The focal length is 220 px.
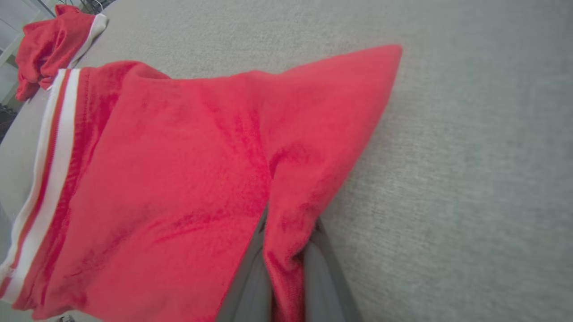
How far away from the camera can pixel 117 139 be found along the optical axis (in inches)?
5.00

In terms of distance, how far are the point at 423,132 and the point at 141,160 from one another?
0.464 ft

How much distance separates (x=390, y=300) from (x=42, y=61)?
0.49m

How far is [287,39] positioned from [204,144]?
9.1cm

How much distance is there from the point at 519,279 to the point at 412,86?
0.278ft

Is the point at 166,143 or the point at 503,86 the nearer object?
the point at 503,86

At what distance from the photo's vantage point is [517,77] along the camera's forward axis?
0.289ft

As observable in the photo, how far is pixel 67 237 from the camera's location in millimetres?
124

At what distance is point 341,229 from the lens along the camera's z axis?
0.296ft

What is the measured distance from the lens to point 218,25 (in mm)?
185

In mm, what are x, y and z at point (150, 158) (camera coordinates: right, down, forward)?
(-74, -11, 120)

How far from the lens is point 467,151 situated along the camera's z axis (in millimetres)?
84

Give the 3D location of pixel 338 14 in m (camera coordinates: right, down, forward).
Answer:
(0.033, -0.105, 0.139)

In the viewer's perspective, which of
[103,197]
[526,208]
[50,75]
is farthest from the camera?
[50,75]

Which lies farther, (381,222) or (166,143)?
(166,143)

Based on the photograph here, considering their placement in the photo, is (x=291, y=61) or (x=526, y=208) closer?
(x=526, y=208)

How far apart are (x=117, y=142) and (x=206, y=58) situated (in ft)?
0.30

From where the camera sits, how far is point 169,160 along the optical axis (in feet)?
0.39

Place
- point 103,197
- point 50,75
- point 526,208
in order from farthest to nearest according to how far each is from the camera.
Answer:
point 50,75 > point 103,197 > point 526,208

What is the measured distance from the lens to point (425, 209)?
0.08 metres

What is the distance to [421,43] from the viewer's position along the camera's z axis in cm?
11.0

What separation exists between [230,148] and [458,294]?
110 millimetres

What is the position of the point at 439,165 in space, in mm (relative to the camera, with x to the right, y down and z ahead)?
(60, -5, 86)
